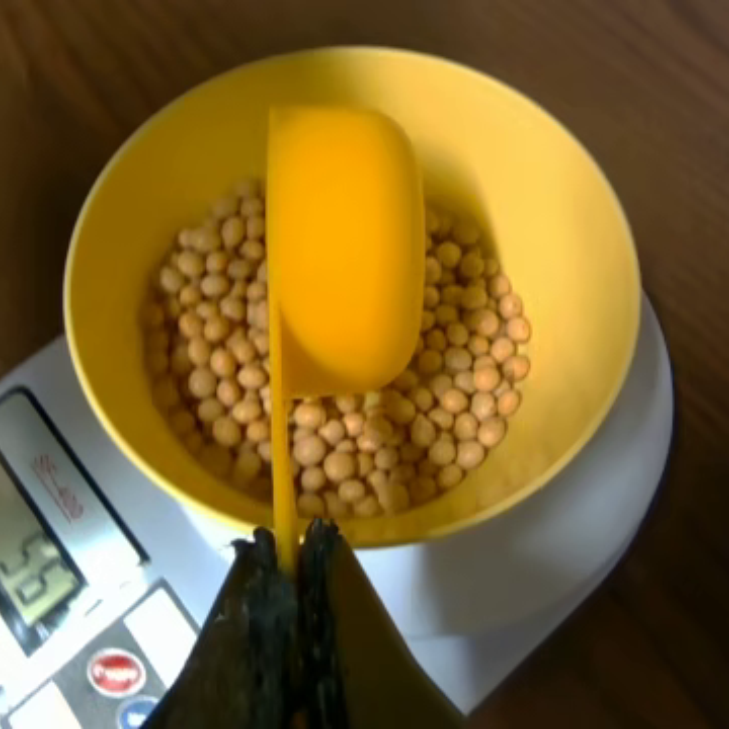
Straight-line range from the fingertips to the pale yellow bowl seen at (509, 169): 12 centimetres.
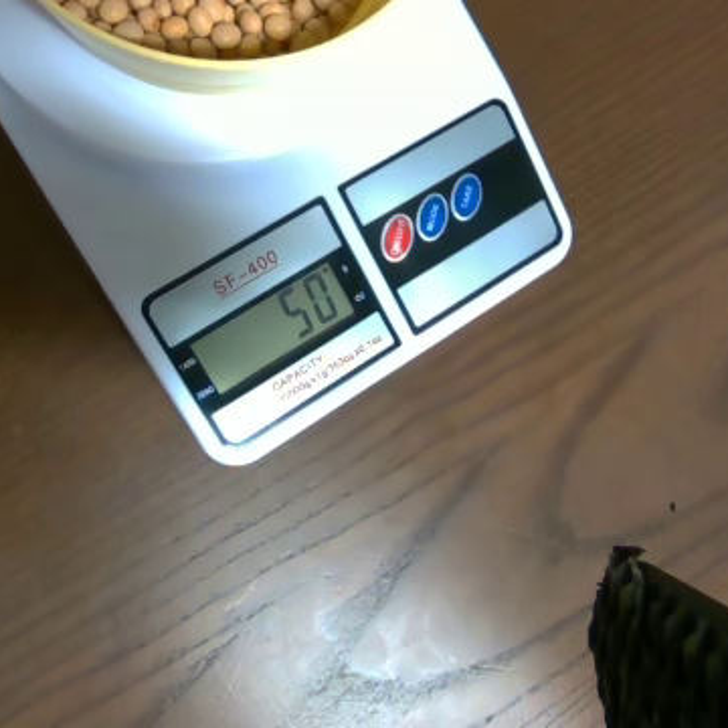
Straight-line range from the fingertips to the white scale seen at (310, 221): 14 centimetres.
